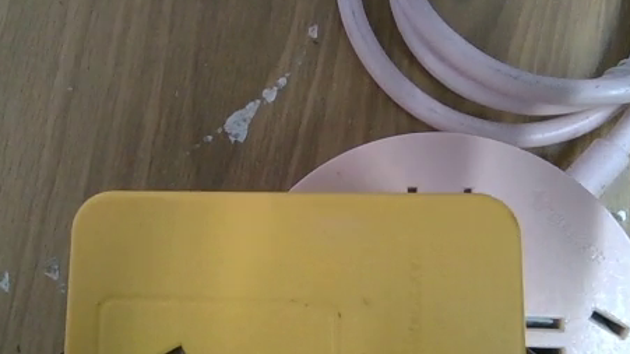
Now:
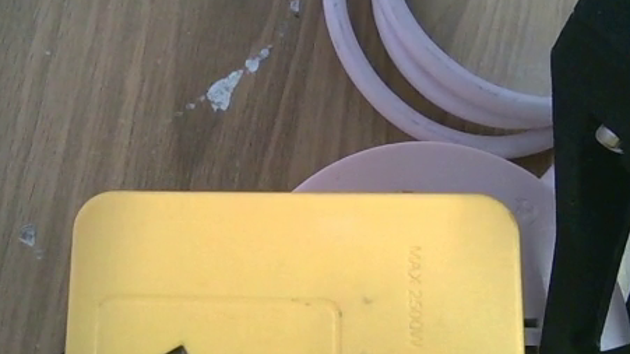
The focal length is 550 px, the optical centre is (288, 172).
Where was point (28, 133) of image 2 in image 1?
[52, 169]
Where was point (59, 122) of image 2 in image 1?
[81, 157]
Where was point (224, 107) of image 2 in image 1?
[241, 138]
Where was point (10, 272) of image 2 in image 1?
[36, 305]
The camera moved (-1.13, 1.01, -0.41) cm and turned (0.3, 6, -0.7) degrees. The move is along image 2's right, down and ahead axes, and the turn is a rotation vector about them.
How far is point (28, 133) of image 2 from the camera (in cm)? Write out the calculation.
Match in image 1: (52, 169)
Lens distortion: small
Without the rotation = (52, 169) rotated by (-0.3, -6, 0.7) degrees = (-20, 168)
Disparity in x = -20 - 28 = -48 px
Pixels from centre = -20 - 288 = -308 px
Depth = (focal length × move right - pixels from centre × move ahead) / disparity = (550 × (-1.13) - (-308) × (-0.41)) / (-48) = (-621.5 - 126.28) / (-48) = -747.78 / (-48) = 15.6 cm
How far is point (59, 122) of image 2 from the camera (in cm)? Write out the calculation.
Match in image 1: (81, 157)
Lens distortion: small
Without the rotation = (81, 157) rotated by (-0.3, -6, 0.7) degrees = (13, 156)
Disparity in x = 13 - 59 = -46 px
Pixels from centre = 13 - 288 = -275 px
Depth = (focal length × move right - pixels from centre × move ahead) / disparity = (550 × (-1.13) - (-275) × (-0.41)) / (-46) = (-621.5 - 112.75) / (-46) = -734.25 / (-46) = 16.0 cm
